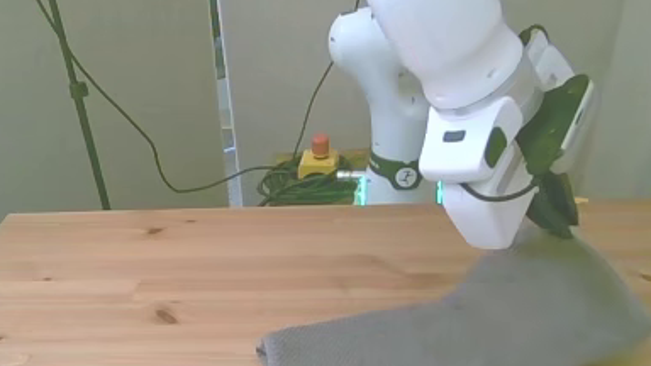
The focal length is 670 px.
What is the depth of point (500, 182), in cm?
57.5
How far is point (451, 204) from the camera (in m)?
0.574
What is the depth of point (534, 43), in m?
0.612
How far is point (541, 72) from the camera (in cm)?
59.7
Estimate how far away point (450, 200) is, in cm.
57.4
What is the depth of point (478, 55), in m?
0.509
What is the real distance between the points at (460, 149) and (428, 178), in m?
0.040
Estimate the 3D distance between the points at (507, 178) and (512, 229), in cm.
4.5
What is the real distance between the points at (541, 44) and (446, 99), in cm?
13.5
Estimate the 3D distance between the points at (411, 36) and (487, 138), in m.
0.101
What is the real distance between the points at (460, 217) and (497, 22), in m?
0.160
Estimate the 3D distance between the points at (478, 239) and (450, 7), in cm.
20.1
